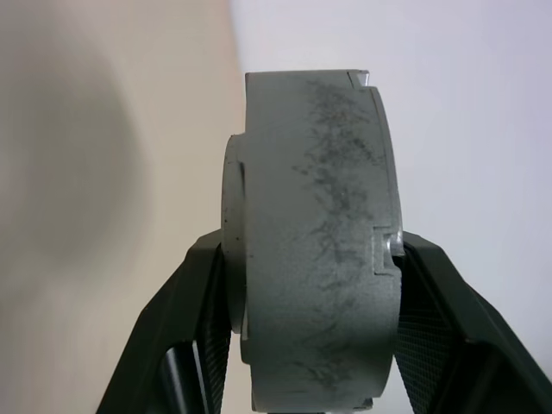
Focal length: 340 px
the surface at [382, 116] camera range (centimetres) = 7.7
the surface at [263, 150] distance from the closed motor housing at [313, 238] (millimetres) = 22
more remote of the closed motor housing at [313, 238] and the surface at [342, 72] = surface at [342, 72]
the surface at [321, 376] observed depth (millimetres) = 72
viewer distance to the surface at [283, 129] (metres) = 0.076
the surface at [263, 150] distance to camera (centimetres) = 7.3
